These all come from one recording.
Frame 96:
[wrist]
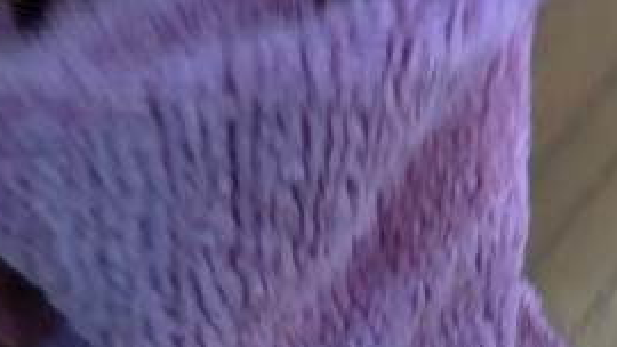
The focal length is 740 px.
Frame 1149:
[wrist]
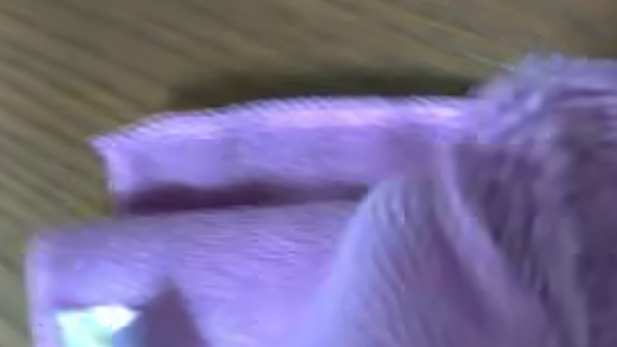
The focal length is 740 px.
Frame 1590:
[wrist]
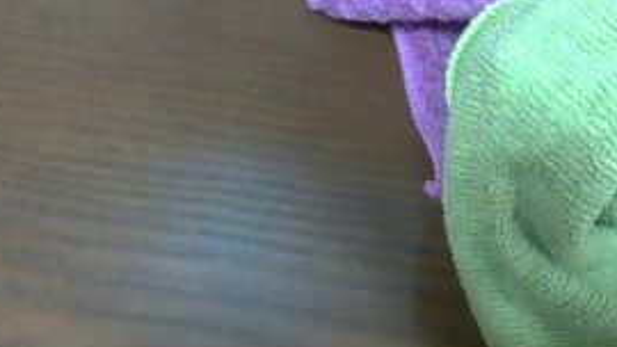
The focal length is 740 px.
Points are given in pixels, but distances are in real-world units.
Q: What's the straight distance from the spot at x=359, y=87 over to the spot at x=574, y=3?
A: About 9.3 cm
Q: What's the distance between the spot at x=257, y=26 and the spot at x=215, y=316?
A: About 10.6 cm
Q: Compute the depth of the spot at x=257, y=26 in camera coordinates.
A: About 25.5 cm
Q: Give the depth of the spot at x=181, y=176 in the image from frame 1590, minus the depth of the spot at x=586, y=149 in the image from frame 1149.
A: 10.6 cm
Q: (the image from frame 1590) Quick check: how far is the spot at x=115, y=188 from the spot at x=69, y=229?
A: About 1.8 cm
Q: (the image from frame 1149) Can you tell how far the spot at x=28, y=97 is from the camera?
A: About 19.7 cm
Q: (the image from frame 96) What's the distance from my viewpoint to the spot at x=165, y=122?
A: About 8.9 cm
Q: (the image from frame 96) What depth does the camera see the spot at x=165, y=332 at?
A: About 9.3 cm
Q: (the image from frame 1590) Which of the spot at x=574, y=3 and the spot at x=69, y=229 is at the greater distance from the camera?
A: The spot at x=69, y=229
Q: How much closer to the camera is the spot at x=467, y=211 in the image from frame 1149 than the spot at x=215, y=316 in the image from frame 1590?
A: 9.4 cm
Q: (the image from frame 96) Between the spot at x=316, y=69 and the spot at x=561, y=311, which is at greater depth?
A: The spot at x=561, y=311
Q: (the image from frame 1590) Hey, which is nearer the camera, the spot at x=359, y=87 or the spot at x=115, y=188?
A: The spot at x=115, y=188
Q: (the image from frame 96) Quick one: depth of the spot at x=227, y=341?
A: About 9.4 cm
